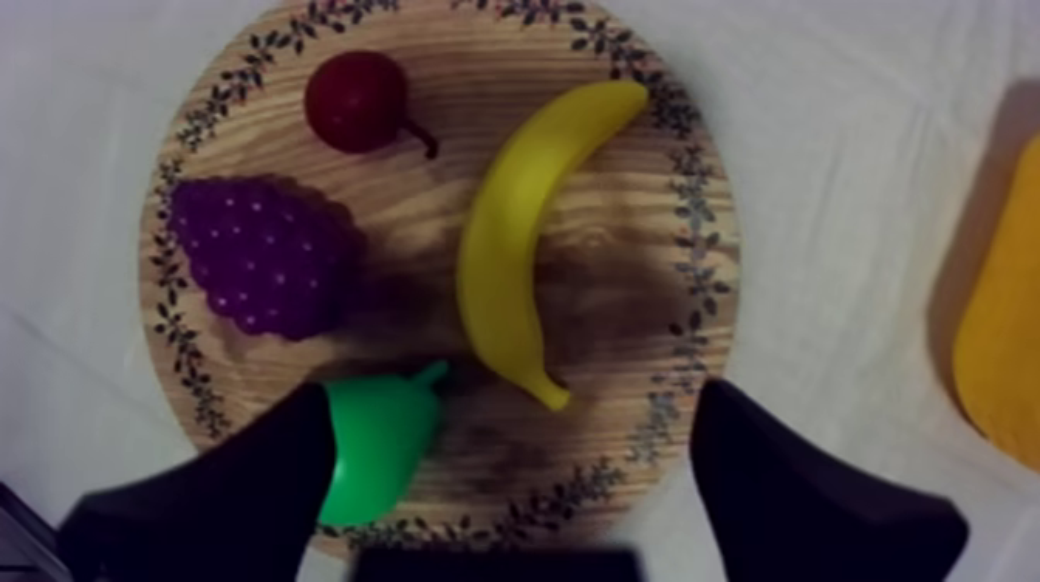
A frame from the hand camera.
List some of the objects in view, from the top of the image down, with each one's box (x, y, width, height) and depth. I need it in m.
- round wooden plate: [139, 0, 599, 557]; 0.272 m
- red toy cherry: [305, 51, 133, 108]; 0.232 m
- yellow toy banana: [457, 80, 190, 330]; 0.245 m
- purple toy grapes: [170, 178, 194, 163]; 0.230 m

